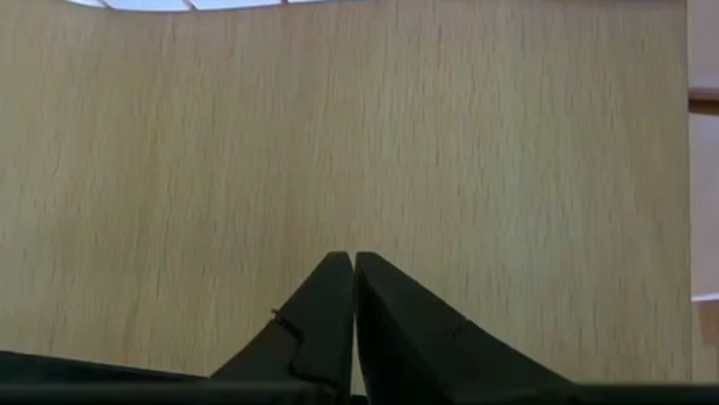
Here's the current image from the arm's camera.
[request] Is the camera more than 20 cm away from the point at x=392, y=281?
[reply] no
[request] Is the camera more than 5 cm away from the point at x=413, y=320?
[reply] yes
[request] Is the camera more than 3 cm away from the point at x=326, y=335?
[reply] yes
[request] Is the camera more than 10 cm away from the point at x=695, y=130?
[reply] yes
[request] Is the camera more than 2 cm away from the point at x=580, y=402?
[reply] yes
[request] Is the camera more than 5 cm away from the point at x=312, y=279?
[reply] yes
